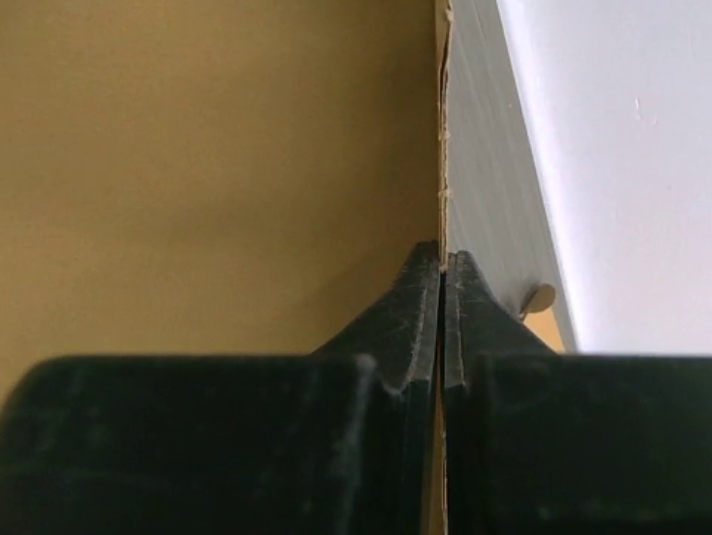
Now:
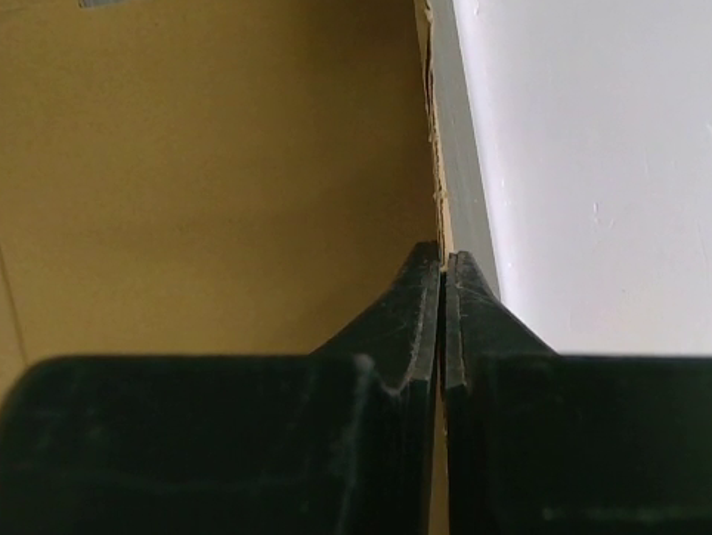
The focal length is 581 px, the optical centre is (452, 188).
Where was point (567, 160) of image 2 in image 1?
[605, 56]
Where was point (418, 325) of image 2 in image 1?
on the gripper
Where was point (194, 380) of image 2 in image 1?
on the gripper
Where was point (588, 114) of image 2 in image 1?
[625, 5]
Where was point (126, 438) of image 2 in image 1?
on the gripper
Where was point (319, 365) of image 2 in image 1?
on the gripper
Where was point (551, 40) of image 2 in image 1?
out of view
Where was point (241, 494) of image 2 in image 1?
on the gripper
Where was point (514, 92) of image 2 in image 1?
out of view
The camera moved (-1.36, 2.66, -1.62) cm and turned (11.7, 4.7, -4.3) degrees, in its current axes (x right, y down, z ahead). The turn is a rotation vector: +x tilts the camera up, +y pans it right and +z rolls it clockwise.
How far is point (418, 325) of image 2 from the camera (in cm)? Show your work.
Match in image 1: it moves with the camera, so can't triangulate
Depth ≈ 9.1 cm
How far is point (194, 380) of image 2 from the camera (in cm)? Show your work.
Match in image 1: it moves with the camera, so can't triangulate
Depth ≈ 3.4 cm
